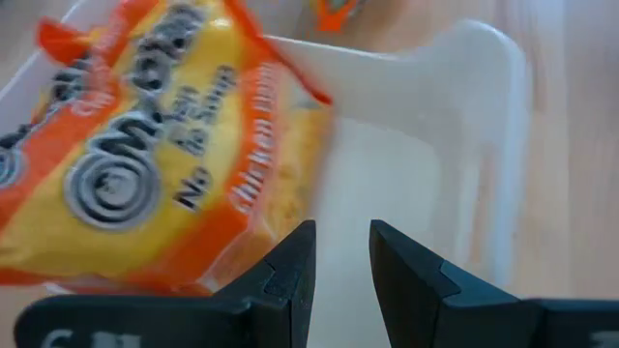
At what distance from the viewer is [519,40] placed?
219 millimetres

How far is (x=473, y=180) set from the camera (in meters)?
0.181

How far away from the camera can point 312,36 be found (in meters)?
0.239

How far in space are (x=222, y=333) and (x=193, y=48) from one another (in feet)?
0.444

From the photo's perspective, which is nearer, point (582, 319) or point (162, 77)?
point (582, 319)

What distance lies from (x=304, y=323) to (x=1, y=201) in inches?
4.38

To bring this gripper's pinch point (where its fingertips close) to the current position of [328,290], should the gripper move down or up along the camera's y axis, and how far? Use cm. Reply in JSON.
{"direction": "down", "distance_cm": 4.2}

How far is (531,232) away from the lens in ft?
0.553

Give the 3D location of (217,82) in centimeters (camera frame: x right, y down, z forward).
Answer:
(-4.3, -4.3, 14.1)

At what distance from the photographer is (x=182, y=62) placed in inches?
5.42

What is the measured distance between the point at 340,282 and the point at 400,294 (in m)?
0.097

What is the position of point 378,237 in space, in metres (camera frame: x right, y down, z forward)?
(0.020, 0.018, 0.092)

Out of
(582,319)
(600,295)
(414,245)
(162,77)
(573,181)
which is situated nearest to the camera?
(582,319)

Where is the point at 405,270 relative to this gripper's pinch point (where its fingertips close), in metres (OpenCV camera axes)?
(0.012, 0.003, -0.037)

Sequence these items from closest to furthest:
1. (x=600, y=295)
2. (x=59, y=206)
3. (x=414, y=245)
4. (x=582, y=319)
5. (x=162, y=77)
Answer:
(x=582, y=319), (x=414, y=245), (x=59, y=206), (x=162, y=77), (x=600, y=295)

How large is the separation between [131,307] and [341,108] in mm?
186

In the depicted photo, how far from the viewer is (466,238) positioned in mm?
169

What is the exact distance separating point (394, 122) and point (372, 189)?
0.048 metres

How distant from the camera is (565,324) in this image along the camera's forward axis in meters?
0.035

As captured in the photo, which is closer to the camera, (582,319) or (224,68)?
(582,319)

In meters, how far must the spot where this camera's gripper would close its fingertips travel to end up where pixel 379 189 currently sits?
0.084

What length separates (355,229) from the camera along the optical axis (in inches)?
7.05

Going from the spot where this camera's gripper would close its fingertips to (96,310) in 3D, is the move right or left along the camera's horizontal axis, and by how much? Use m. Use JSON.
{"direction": "left", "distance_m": 0.035}

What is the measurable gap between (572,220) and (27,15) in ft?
1.471

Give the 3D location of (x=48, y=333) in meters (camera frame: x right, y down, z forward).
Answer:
(-0.031, 0.018, 0.036)

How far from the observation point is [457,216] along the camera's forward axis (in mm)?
175

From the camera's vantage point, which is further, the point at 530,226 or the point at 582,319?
the point at 530,226
